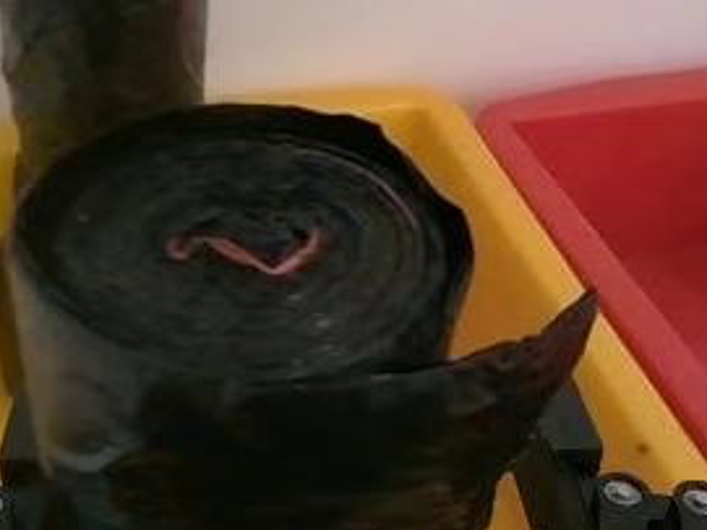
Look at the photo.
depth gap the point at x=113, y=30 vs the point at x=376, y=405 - 0.11 m
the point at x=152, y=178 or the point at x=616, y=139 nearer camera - the point at x=152, y=178
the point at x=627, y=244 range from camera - 0.37 m
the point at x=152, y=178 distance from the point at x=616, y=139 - 0.23 m
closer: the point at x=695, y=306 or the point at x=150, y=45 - the point at x=150, y=45
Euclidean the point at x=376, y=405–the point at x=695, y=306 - 0.29 m
